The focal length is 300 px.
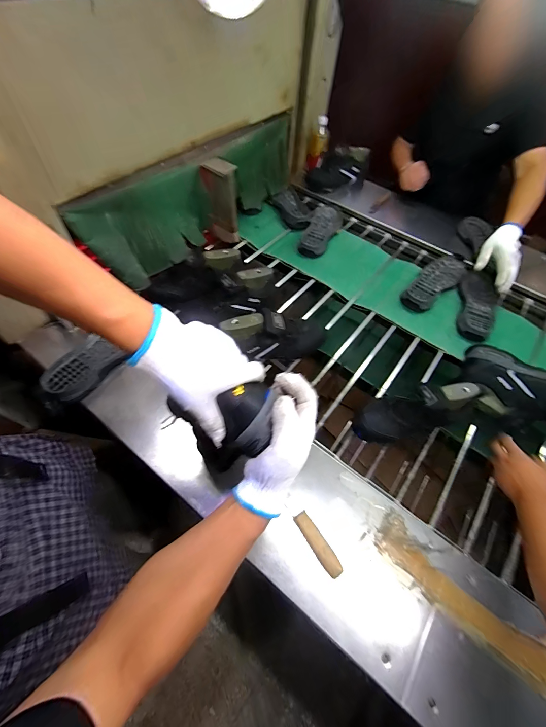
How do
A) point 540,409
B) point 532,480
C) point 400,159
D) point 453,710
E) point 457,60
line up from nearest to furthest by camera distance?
point 453,710, point 532,480, point 540,409, point 457,60, point 400,159

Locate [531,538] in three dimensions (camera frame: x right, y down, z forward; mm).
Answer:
(413, 280, 476)

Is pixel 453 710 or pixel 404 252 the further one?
pixel 404 252

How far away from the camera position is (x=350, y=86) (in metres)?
1.056

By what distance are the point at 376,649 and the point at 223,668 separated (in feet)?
2.629

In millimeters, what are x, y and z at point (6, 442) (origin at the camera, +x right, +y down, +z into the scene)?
(-494, 147, 553)

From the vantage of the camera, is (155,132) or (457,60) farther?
(457,60)

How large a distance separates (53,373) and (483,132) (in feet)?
4.935

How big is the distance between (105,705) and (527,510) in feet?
2.073

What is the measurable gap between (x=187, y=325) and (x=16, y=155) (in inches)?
17.79

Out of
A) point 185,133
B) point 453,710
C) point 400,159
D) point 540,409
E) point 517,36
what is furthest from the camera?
point 400,159

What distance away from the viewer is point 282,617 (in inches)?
39.65

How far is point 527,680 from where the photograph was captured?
43.2 centimetres

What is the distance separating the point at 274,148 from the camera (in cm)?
104.1

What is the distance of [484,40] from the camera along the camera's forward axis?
877 millimetres

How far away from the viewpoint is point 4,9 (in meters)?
0.422

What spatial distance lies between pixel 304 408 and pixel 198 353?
0.481 feet

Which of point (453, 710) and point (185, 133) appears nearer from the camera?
point (453, 710)

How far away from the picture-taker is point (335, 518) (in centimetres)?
55.4

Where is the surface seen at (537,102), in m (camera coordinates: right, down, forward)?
(0.835, -0.827, 0.942)

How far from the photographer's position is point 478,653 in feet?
1.491

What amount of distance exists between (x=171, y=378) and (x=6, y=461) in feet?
1.057

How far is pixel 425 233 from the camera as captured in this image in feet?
3.475
